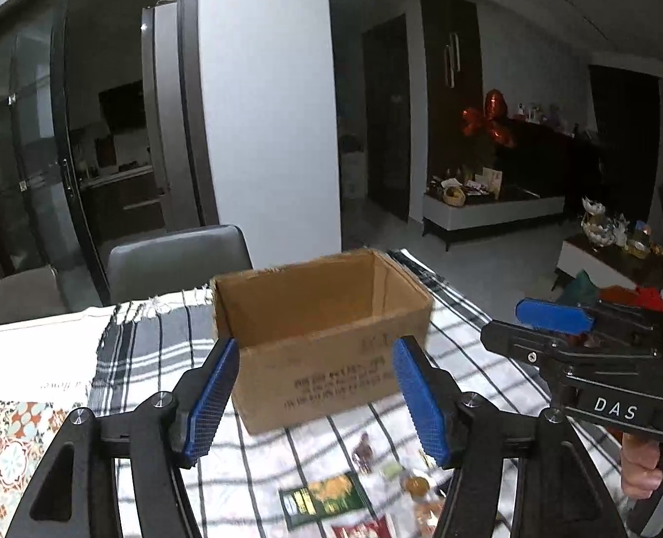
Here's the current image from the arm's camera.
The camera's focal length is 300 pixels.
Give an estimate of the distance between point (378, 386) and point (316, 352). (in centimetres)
12.1 cm.
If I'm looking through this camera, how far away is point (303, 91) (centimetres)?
117.2 cm.
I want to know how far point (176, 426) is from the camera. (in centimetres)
6.7 cm.
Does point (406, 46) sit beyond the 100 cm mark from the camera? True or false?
True.
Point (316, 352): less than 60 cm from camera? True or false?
True.
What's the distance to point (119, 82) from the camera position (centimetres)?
219.7 cm.
